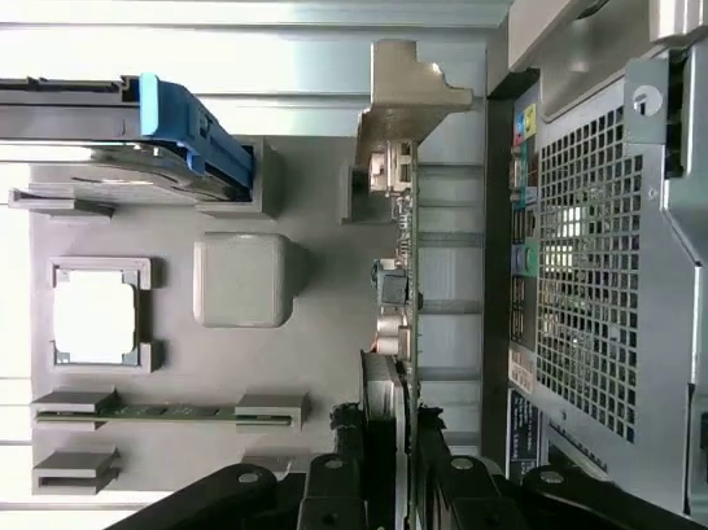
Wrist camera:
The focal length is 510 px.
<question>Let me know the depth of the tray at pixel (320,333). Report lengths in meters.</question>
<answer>0.297 m or so.</answer>
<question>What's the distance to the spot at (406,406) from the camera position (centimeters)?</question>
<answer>The depth is 14.0 cm.</answer>
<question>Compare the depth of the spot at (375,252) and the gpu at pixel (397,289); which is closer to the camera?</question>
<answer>I'd say the gpu at pixel (397,289).</answer>
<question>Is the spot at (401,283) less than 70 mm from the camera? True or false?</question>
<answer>false</answer>
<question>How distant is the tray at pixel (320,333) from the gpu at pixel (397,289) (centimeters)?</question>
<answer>Looks like 15.2 cm.</answer>
